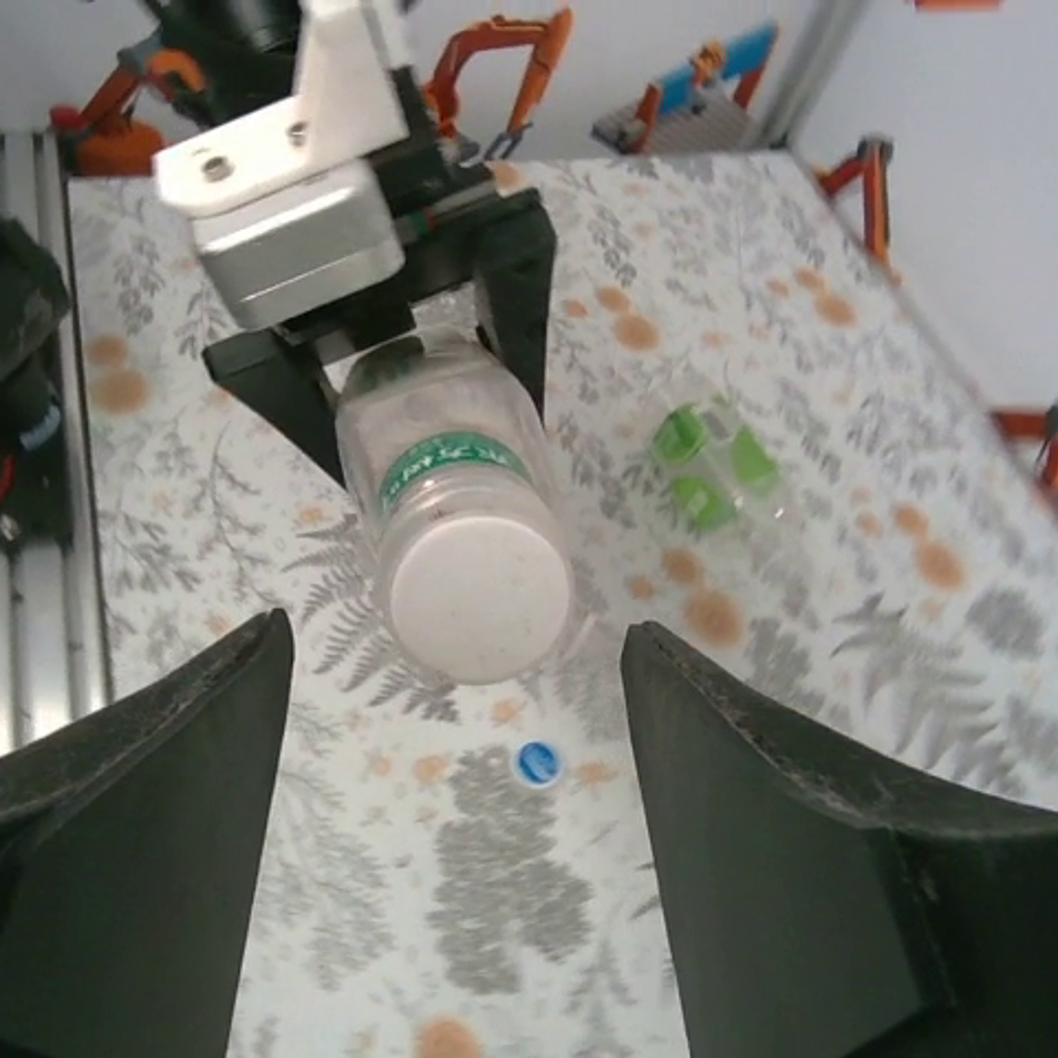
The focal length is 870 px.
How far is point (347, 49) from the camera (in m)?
0.167
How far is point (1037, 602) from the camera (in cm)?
63.5
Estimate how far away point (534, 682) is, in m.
0.536
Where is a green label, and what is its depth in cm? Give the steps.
Position in the image: (448, 450)
Edge pixels: (383, 482), (511, 449)
Span in the image = √((511 − 383)² + (482 − 449)²) = 132 px
Physical span ≈ 3.2 cm
Depth = focal length × physical span / span in the image = 870 × 3.2 / 132 = 21.1 cm
